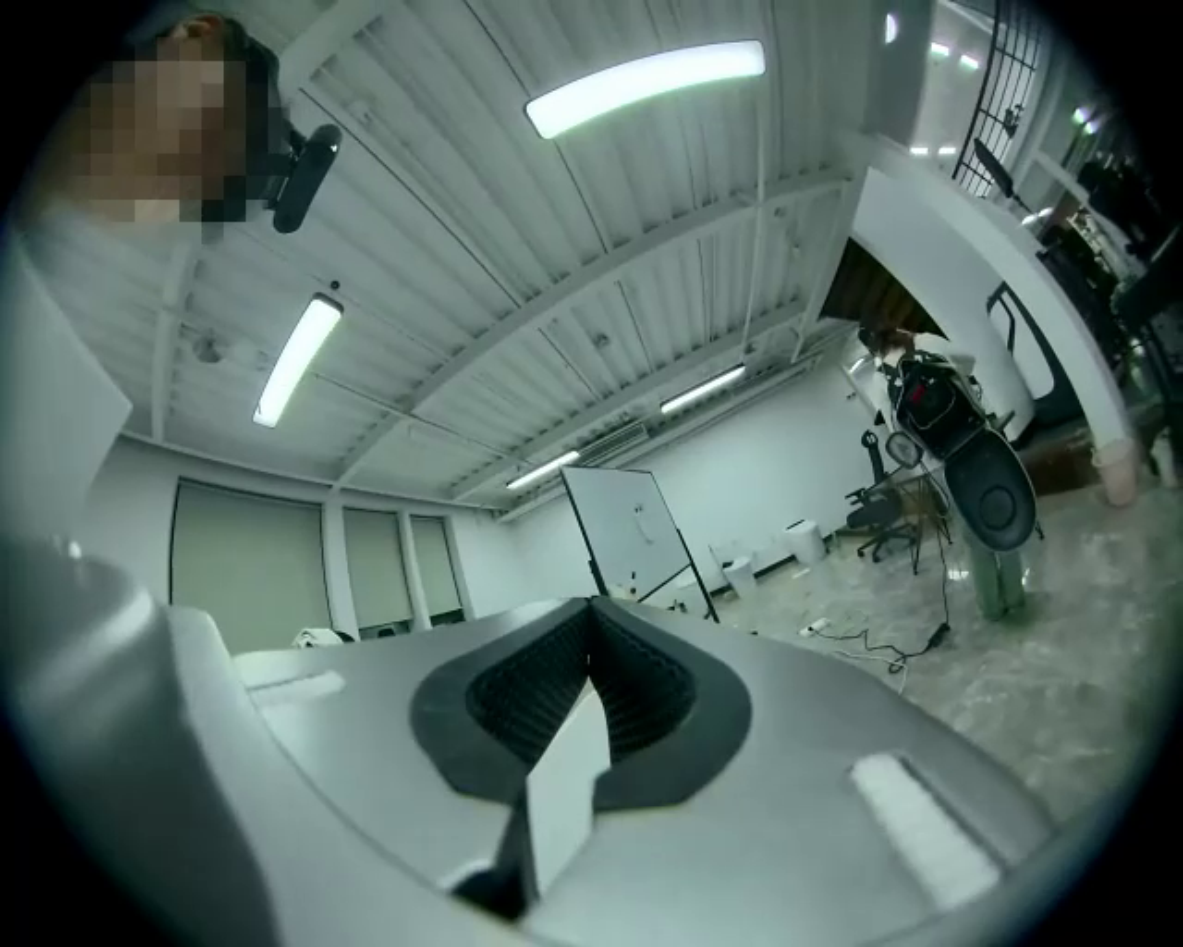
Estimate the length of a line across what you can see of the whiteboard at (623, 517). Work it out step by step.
True size ~ 86.8 cm
Endpoints: (601, 468), (655, 588)
Size in the image = sqrt((655 - 601)**2 + (588 - 468)**2) = 132 px
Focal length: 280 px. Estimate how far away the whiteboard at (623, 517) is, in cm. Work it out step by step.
Distance from the camera = focal length * true size / size in the image = 280 * 86.8 / 132 = 184.1 cm
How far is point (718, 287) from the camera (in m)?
2.24
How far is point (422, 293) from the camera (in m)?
1.44
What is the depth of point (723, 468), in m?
4.03
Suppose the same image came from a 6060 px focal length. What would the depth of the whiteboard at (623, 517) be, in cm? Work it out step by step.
Distance from the camera = focal length * true size / size in the image = 6060 * 86.8 / 132 = 3984.9 cm
